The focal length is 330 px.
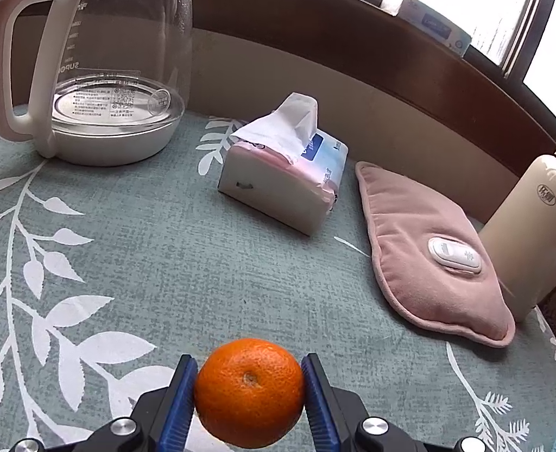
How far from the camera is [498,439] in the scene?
0.583 ft

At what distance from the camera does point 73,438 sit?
0.101 metres

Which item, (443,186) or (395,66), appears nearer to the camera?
(395,66)

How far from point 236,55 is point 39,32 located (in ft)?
0.972

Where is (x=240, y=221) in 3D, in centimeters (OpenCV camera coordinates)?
(-2.9, -0.4, 25.5)

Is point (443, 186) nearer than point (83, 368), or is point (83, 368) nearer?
point (83, 368)

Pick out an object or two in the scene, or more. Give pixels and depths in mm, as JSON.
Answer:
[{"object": "kettle", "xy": [101, 55], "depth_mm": 234}]

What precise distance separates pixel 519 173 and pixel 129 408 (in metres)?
0.707

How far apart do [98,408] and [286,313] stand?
0.123 meters

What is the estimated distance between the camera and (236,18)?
383 mm

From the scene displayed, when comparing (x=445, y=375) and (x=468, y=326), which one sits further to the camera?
(x=468, y=326)

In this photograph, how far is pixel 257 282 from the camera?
0.212m

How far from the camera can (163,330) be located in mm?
161

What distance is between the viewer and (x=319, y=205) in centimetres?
26.2

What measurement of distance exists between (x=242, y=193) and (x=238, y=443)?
20.6 cm

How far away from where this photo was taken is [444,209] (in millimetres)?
336

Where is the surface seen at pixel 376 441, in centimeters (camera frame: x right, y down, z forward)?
(2.5, 5.1, 6.7)

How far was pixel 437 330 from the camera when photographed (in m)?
0.233
